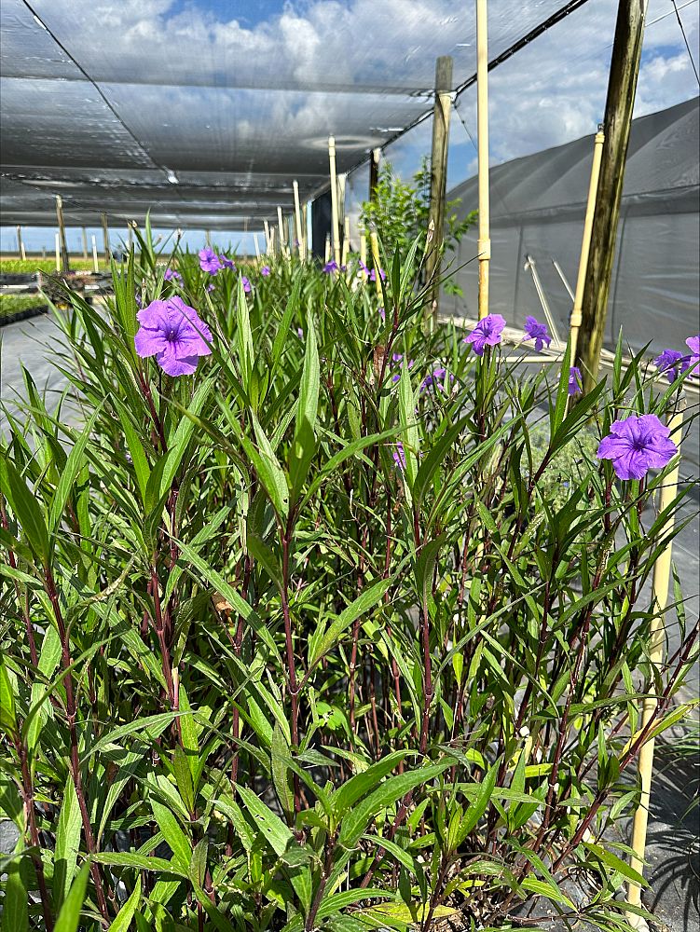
Jaw opening for the purple flower at pixel (637,445) (mm)?
about 48mm
The green leaf at pixel (306,415) — how long is it (mm)?
about 116mm
How far is the purple flower at pixel (637,445) located from the bamboo stake at pixel (656,664) (mm)?
about 261mm
